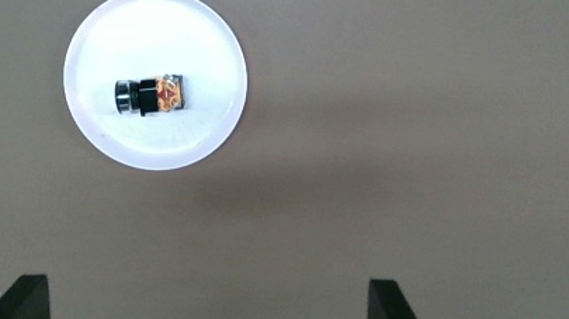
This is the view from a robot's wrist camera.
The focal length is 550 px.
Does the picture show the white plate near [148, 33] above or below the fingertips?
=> In the picture, the white plate near [148, 33] is above the fingertips.
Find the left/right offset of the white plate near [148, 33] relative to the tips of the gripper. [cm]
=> It comes to 8.9 cm to the left.
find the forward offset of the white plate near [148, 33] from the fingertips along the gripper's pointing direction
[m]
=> 0.406 m along the approach axis.
